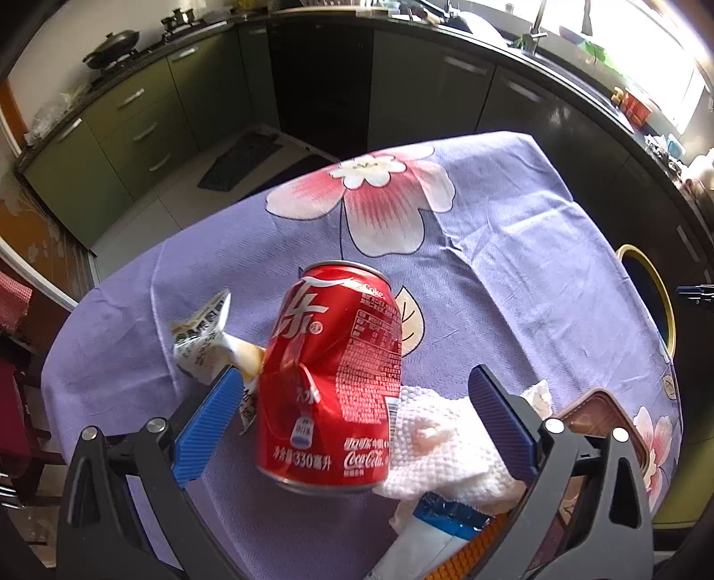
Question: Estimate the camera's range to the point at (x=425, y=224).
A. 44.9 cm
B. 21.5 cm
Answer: B

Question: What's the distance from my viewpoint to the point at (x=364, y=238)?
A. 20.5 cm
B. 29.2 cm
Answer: A

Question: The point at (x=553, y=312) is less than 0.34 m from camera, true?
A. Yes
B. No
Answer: A

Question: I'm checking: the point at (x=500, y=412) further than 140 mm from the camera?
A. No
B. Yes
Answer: A

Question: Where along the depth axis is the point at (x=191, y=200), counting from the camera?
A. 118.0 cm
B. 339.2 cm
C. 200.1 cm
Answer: A

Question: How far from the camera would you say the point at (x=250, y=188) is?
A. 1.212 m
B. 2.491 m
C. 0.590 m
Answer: A

